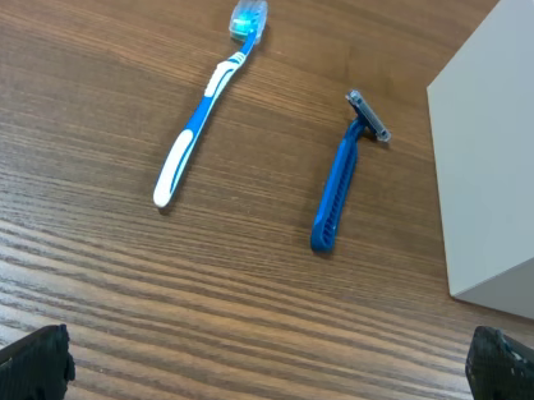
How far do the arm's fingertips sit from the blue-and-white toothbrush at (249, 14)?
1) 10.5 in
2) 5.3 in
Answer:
1) 10.5 in
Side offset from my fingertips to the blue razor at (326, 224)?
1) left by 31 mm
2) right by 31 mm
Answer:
2) right by 31 mm
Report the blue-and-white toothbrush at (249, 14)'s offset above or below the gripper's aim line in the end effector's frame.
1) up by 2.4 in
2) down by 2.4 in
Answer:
1) up by 2.4 in
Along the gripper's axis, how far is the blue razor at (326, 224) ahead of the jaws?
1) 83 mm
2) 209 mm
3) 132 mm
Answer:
3) 132 mm
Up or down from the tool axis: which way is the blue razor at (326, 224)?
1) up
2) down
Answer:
2) down
